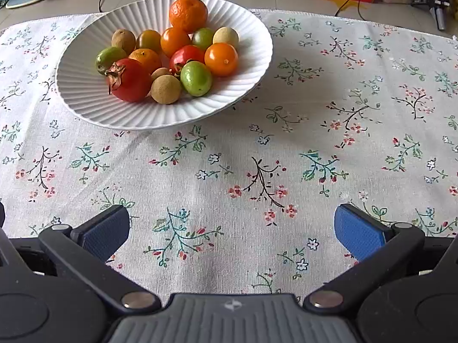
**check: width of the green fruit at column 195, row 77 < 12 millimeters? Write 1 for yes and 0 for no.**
0

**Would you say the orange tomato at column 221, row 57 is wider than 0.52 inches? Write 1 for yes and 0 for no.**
1

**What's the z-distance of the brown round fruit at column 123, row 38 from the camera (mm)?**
That's 296 millimeters.

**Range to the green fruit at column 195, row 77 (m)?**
About 0.254 meters.

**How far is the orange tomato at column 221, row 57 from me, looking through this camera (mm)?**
That's 263 millimeters.

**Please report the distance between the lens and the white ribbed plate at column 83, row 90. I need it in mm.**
260 millimeters from the camera.

